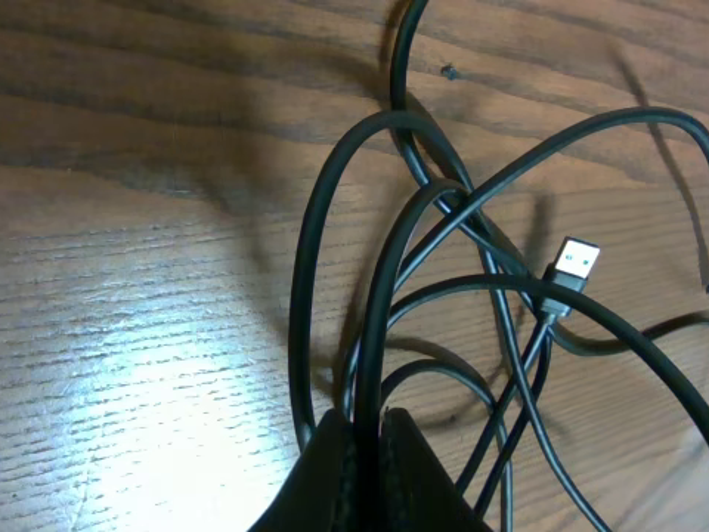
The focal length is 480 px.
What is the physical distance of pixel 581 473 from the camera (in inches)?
10.09

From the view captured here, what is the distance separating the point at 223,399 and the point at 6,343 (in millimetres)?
58

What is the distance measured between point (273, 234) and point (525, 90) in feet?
0.334

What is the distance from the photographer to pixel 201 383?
0.143m

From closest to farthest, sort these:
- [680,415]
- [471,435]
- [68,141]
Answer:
[68,141]
[471,435]
[680,415]

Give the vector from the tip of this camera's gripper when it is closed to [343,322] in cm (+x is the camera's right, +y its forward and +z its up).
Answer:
(-0.5, 6.4, 1.5)

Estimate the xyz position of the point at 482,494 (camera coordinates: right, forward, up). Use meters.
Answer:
(0.057, 0.211, -0.102)

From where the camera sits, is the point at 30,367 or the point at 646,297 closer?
the point at 30,367

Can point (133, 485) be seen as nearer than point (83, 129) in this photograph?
No

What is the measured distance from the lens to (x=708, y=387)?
298 mm

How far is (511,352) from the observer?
192 mm

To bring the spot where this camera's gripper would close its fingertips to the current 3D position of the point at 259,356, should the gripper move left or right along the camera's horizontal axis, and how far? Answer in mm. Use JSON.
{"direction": "left", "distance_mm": 31}

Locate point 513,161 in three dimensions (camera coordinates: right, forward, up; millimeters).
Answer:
(58, 173, 38)

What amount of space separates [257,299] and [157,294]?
28 millimetres

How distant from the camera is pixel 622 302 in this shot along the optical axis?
229 millimetres

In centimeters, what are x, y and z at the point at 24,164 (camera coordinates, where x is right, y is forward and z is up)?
(-7.4, 10.9, 2.3)

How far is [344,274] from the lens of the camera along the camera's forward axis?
0.508ft

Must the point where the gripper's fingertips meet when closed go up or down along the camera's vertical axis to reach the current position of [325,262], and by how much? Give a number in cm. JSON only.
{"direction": "up", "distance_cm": 3.5}

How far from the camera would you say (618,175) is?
0.202 meters

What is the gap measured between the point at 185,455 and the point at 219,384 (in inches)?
0.98

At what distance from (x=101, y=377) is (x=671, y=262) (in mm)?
256

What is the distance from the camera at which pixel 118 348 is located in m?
0.129

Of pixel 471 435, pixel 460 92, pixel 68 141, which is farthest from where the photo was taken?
pixel 471 435

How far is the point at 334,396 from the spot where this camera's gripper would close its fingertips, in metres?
0.072

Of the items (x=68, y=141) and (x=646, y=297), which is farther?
(x=646, y=297)

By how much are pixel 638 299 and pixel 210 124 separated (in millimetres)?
217

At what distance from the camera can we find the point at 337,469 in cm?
7.0
